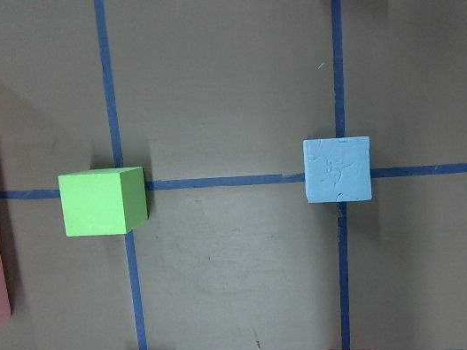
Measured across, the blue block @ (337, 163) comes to 2.3 in.
